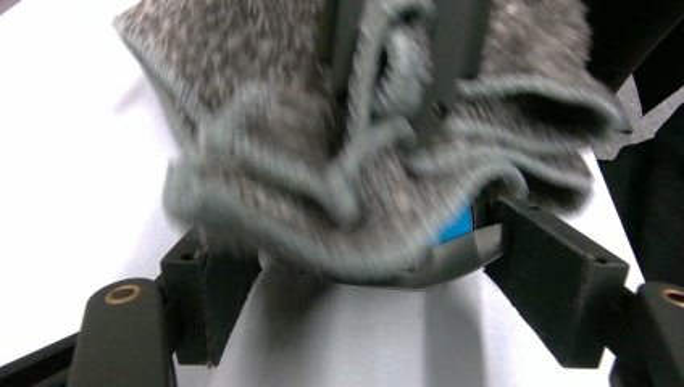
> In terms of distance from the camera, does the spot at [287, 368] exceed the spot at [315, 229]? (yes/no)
yes
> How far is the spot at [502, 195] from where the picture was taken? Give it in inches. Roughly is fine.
approximately 4 inches
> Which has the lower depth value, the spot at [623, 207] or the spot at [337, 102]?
the spot at [337, 102]
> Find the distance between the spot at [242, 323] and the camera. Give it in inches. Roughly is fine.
approximately 4 inches
